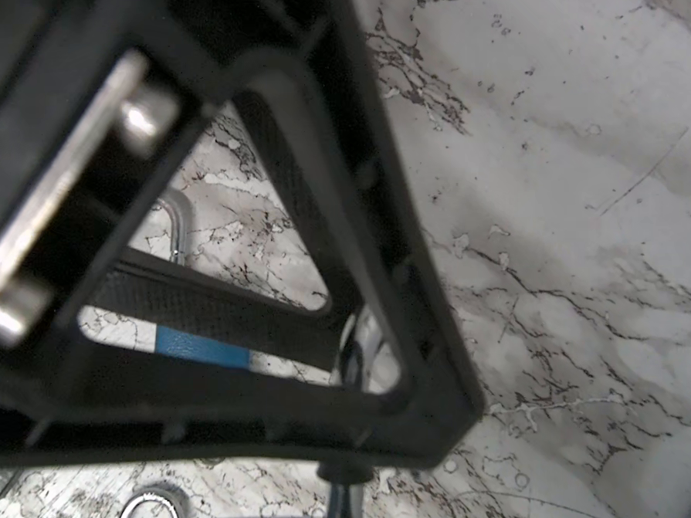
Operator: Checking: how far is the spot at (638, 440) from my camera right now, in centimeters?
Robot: Looks like 22.6 cm.
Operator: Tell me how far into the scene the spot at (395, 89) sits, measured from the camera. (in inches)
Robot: 9.2 in from the camera.
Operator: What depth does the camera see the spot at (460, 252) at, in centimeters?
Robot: The depth is 22.6 cm.
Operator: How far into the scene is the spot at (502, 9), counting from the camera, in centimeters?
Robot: Estimated at 24.6 cm.
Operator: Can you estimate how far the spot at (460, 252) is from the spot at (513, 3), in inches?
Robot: Close to 4.3 in.
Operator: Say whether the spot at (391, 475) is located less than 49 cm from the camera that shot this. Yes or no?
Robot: yes
